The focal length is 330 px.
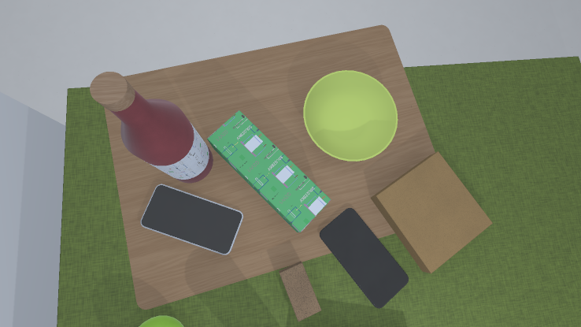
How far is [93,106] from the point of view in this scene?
0.587 m

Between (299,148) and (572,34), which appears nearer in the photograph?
(299,148)

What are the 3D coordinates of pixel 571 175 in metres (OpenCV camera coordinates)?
(0.541, 0.023, 0.617)

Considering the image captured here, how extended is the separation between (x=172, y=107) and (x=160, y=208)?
0.228 metres

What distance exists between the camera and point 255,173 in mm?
509

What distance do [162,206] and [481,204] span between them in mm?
561

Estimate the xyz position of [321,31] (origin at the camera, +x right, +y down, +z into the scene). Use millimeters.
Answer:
(145, -615, 1506)

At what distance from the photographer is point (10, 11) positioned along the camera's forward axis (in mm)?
1431

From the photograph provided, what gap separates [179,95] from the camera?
0.601m

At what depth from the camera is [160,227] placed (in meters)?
0.545

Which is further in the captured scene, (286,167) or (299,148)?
(299,148)

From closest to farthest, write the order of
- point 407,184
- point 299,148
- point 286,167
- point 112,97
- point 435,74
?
1. point 112,97
2. point 286,167
3. point 407,184
4. point 299,148
5. point 435,74

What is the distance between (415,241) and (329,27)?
1.238 meters

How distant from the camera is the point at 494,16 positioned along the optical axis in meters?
1.584

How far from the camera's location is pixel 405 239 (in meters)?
0.547

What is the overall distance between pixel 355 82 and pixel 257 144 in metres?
0.226

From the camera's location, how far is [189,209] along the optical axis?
21.80 inches
